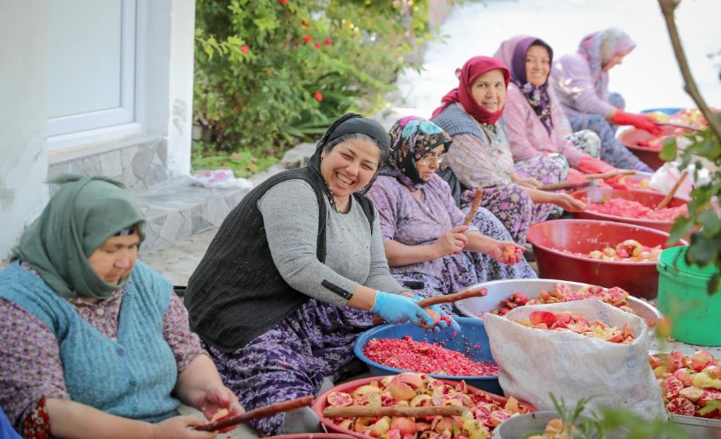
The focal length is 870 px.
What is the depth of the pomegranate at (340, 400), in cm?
268.2
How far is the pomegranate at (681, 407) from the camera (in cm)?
289.3
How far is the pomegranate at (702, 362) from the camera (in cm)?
322.1
